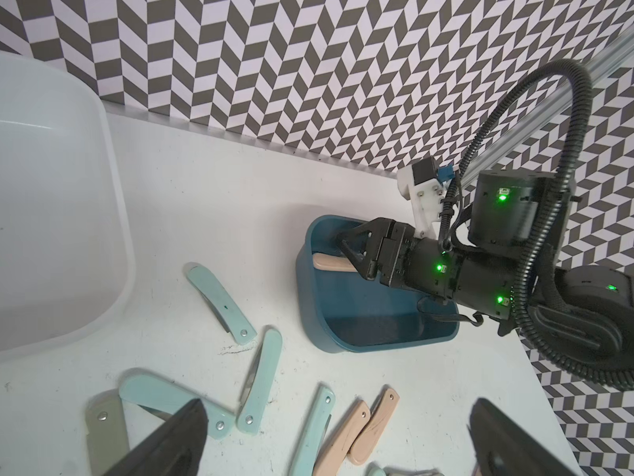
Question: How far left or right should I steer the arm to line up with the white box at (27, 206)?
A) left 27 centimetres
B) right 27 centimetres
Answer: A) left 27 centimetres

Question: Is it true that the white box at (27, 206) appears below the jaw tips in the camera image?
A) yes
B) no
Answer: B) no

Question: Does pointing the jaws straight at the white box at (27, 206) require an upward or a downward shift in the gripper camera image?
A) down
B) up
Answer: B) up

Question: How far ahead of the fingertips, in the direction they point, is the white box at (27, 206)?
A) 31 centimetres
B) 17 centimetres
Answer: B) 17 centimetres

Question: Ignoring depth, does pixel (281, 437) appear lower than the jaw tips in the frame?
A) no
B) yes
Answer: B) yes

